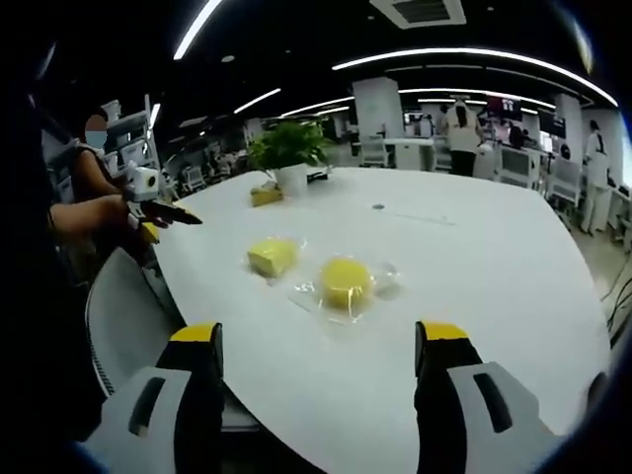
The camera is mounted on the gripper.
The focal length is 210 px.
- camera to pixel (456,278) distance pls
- 11.7 inches
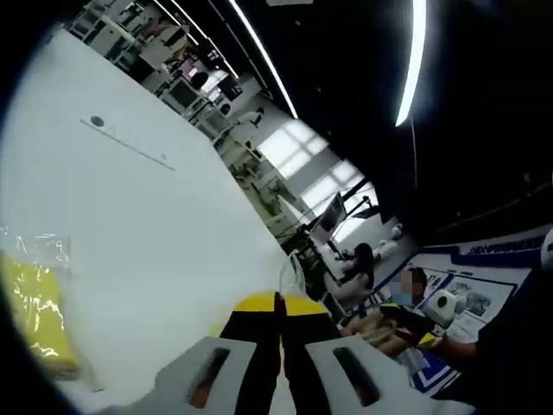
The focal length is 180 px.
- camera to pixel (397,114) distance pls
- 65.3 inches
